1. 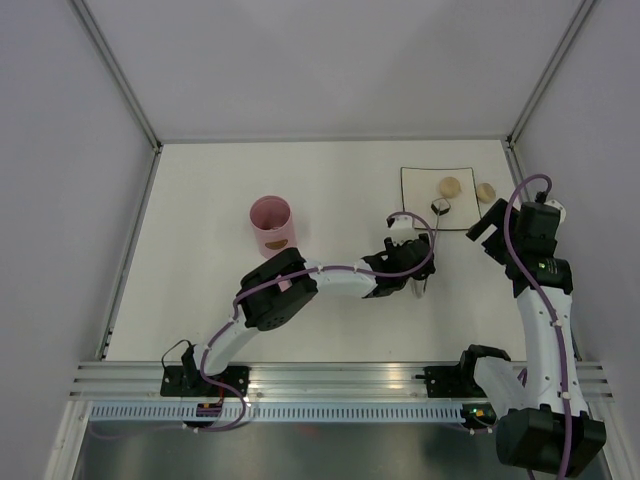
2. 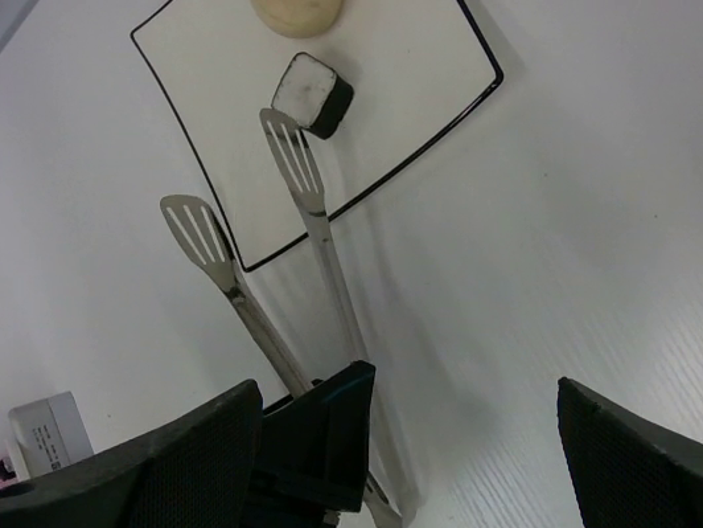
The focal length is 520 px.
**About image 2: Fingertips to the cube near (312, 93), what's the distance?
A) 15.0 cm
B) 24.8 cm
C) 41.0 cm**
B

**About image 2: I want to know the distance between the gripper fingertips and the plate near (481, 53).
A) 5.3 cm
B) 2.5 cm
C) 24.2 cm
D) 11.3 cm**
C

